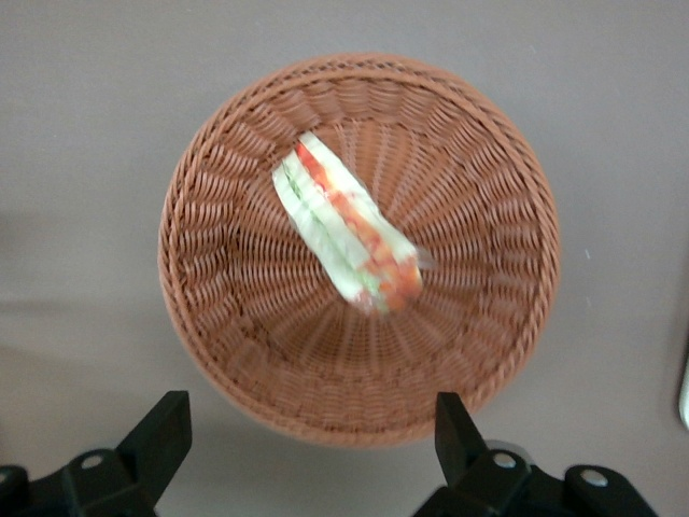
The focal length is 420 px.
[request] Which is farther from the spot the photo was taken from, the spot at pixel (481,457) or the spot at pixel (191,441)? Return JSON.
[reply] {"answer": "spot at pixel (191,441)"}
[request] The sandwich located at (346,232) or the basket located at (215,311): which one is farther away from the camera? Return JSON.
[reply] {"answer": "basket"}
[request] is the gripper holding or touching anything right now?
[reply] no, the black jaws are open and not holding anything.
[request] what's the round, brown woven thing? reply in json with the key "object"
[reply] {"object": "wicker basket"}
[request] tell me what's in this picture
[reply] a wrapped sandwich sits in a round wicker basket on a plain grey surface, with two black gripper jaws at the bottom edge.
[request] Estimate the distance from the camera to the spot at pixel (111,336). (Unit: metres) Return JSON.
[reply] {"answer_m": 0.381}
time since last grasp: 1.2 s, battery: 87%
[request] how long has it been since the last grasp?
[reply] 1.2 s
[request] Of the spot at pixel (137,475) and the spot at pixel (529,135), which is a longer way from the camera? Return JSON.
[reply] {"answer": "spot at pixel (529,135)"}
